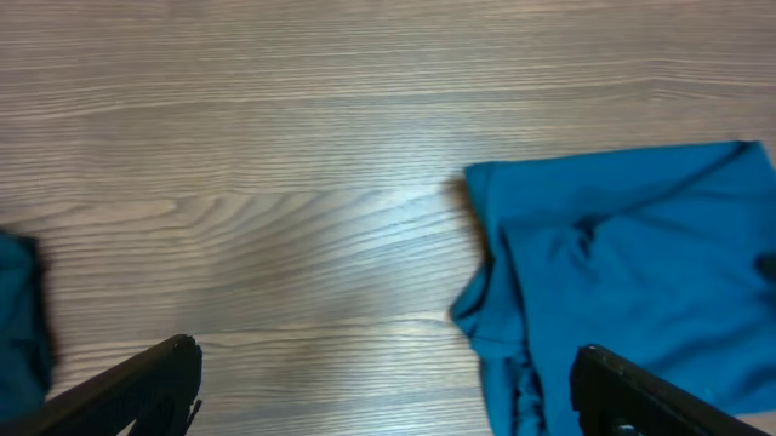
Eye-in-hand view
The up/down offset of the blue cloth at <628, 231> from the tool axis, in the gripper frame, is 103 millimetres down.
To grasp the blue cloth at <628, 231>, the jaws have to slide right.
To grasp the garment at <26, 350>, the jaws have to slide left.
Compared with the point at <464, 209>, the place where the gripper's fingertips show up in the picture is lower.
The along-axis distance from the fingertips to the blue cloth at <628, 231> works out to 259 millimetres.
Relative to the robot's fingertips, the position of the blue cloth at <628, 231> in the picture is higher.
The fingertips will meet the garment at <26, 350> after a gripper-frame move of 280 millimetres left, 152 millimetres down and 154 millimetres forward.
